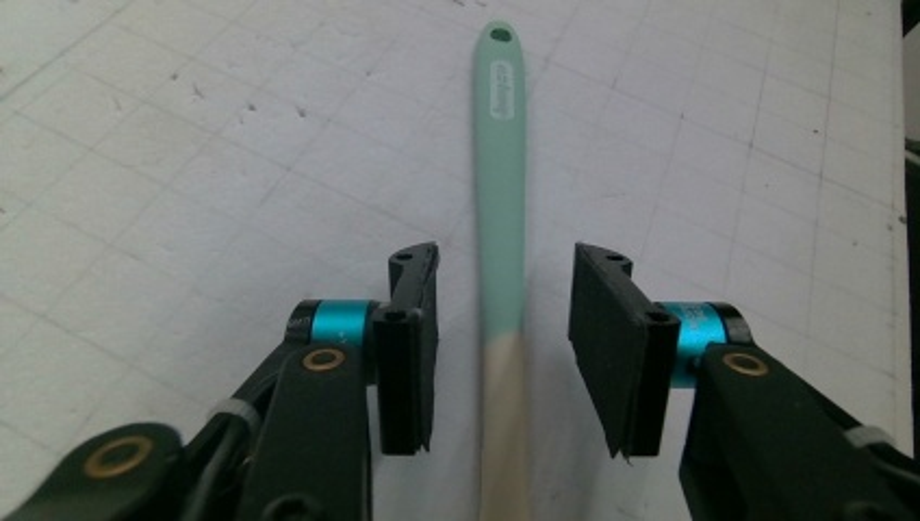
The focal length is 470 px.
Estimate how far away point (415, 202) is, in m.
0.127
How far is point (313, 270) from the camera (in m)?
0.116
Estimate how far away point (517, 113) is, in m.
0.137
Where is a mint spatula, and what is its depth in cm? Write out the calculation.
Position in the image: (500, 196)
Endpoints: (477, 270), (523, 270)
Size in the image = 523 − 477 = 46 px
Real size ≈ 1.1 cm
Distance from the camera = focal length × real size ÷ size in the image = 470 × 1.1 ÷ 46 = 11.2 cm
